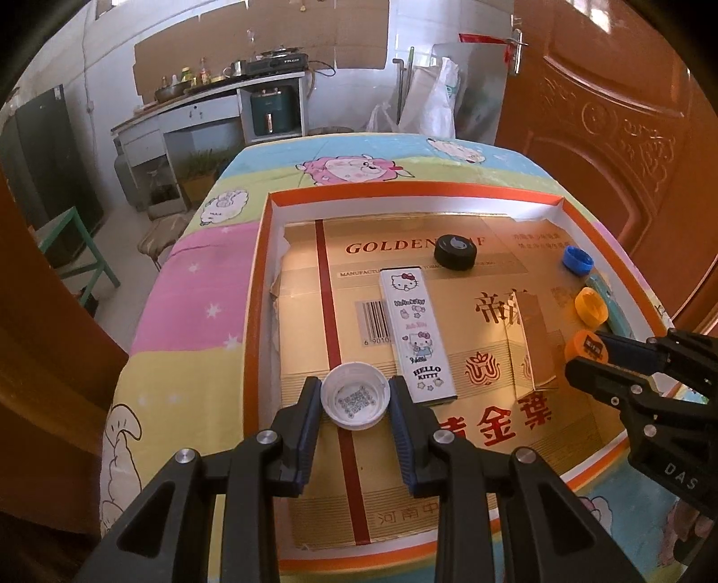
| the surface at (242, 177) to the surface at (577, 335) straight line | 14.6 in |
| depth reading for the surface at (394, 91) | 54.0 in |
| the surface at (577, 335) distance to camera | 4.9 in |
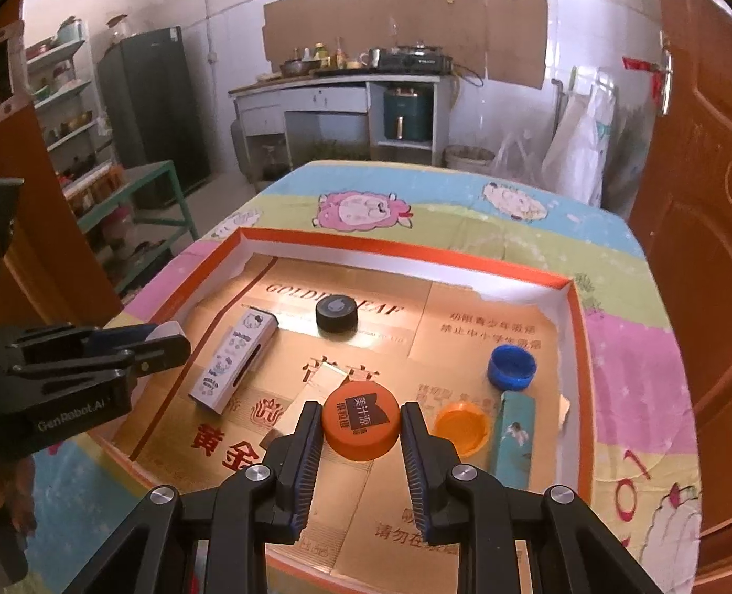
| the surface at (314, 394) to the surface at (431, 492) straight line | 4.3 in |
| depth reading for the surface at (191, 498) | 2.4 in |
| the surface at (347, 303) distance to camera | 8.9 in |
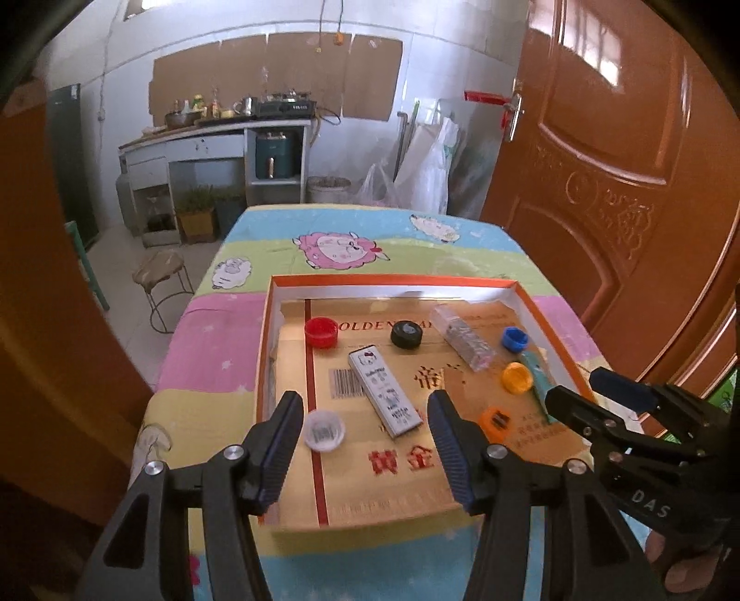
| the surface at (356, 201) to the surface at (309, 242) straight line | 35.0 in |
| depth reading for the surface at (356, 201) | 46.3 in |
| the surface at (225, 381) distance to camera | 8.4 in |
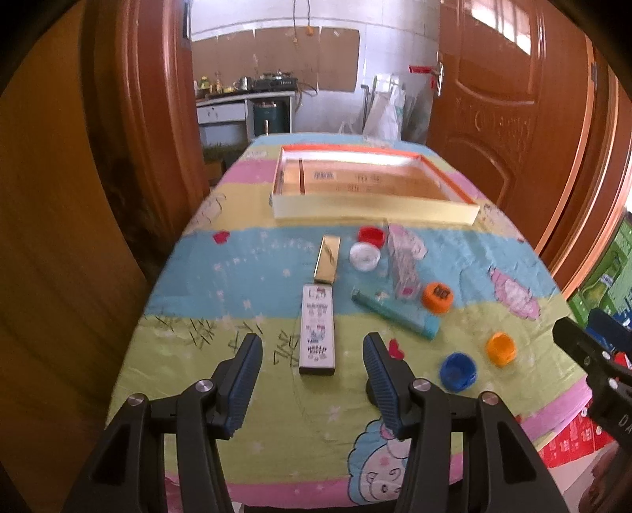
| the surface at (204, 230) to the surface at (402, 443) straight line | 11.5 in |
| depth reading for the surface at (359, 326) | 7.5 in |
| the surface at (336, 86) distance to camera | 63.9 in |
